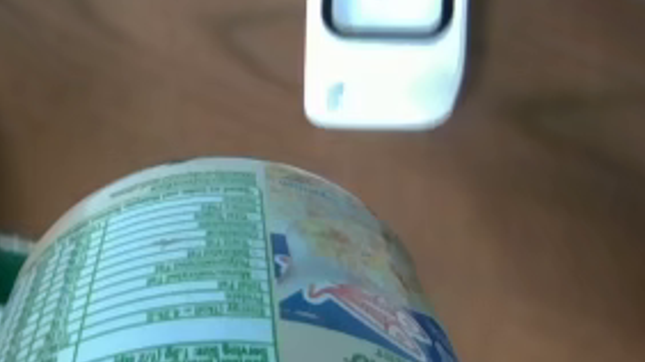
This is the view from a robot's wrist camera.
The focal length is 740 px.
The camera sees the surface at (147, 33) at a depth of 51.1 cm.
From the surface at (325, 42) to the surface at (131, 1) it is 16.2 cm.
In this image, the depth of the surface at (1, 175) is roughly 46.7 cm.
